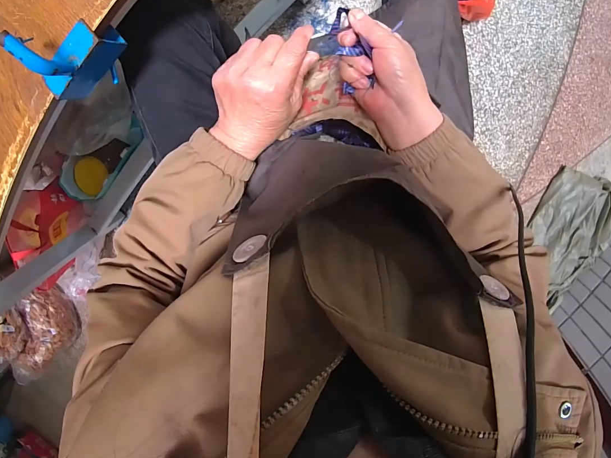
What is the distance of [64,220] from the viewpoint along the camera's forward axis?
891mm

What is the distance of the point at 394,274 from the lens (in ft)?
0.705

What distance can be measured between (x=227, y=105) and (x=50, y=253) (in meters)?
0.797

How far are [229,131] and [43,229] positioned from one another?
0.763m

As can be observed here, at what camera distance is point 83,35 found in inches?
8.15

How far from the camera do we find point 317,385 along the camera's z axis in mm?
157

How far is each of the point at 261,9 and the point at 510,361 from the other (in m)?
0.768

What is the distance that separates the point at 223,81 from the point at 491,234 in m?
0.301

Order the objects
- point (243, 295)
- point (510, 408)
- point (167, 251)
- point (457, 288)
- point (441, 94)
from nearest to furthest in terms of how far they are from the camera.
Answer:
1. point (510, 408)
2. point (243, 295)
3. point (457, 288)
4. point (167, 251)
5. point (441, 94)

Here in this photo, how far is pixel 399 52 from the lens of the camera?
0.271 metres

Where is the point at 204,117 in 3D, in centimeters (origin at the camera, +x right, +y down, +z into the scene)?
(-11.6, -12.6, 36.9)

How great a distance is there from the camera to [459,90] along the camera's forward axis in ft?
1.372

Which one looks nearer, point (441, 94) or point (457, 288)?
point (457, 288)

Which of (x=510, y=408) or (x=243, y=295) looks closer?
(x=510, y=408)

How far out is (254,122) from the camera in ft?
0.993

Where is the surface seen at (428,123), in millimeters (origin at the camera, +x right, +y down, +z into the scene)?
(113, -93, 289)

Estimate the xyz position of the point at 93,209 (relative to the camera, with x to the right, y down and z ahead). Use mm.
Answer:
(-636, -41, 901)

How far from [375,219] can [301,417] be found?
0.146 m

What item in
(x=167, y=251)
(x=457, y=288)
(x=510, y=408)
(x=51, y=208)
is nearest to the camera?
(x=510, y=408)

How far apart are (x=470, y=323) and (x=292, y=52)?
254mm

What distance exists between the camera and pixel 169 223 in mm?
310

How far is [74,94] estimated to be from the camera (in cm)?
24.4
